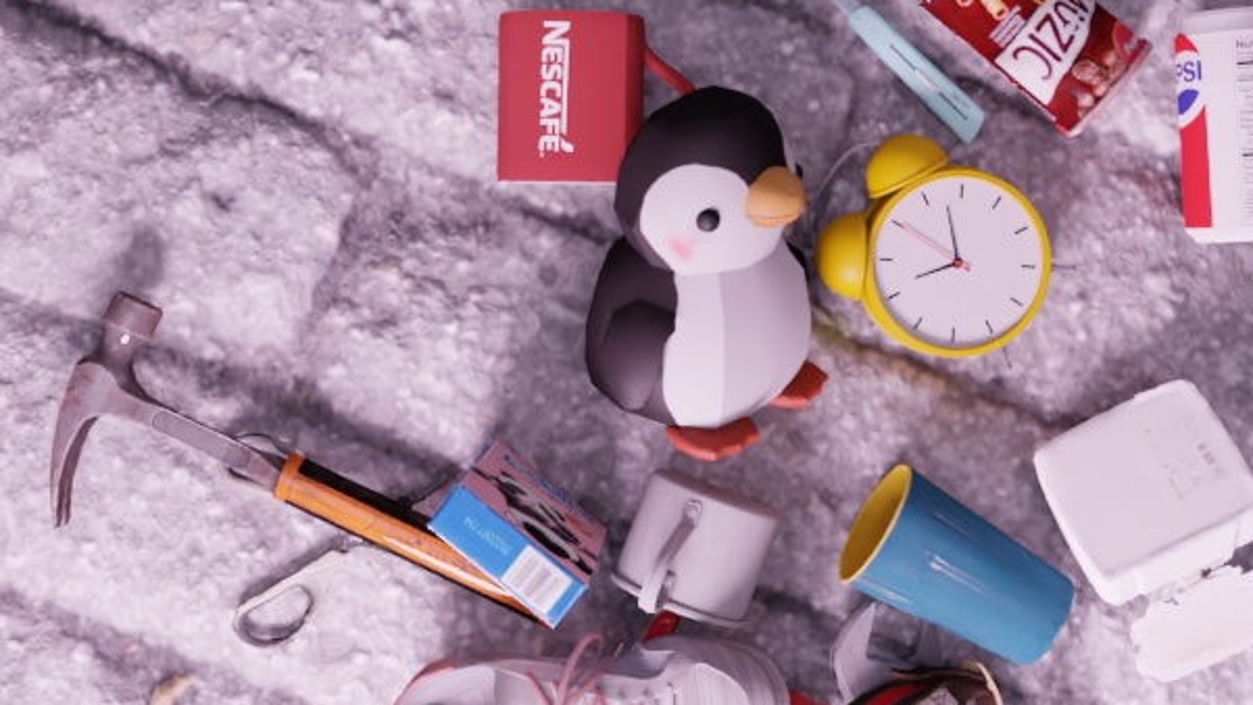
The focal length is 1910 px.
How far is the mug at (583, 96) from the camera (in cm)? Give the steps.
Endpoints: (497, 86), (695, 88)
Actual span ~ 11.4 cm
Apparent span = sqrt((695 - 497)**2 + (88 - 86)**2) = 198 px
Depth = focal length * actual span / apparent span = 1910 * 11.4 / 198 = 110.0 cm
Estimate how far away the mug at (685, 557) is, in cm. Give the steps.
Endpoints: (696, 478), (643, 612)
Actual span ~ 8.2 cm
Apparent span = sqrt((696 - 643)**2 + (612 - 478)**2) = 144 px
Depth = focal length * actual span / apparent span = 1910 * 8.2 / 144 = 108.8 cm
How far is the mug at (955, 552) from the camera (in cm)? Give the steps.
Endpoints: (858, 512), (1053, 642)
Actual span ~ 13.7 cm
Apparent span = sqrt((1053 - 858)**2 + (642 - 512)**2) = 234 px
Depth = focal length * actual span / apparent span = 1910 * 13.7 / 234 = 111.8 cm
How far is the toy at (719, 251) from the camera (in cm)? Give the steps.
Endpoints: (677, 96), (715, 460)
Actual span ~ 20.3 cm
Apparent span = sqrt((715 - 677)**2 + (460 - 96)**2) = 366 px
Depth = focal length * actual span / apparent span = 1910 * 20.3 / 366 = 105.9 cm
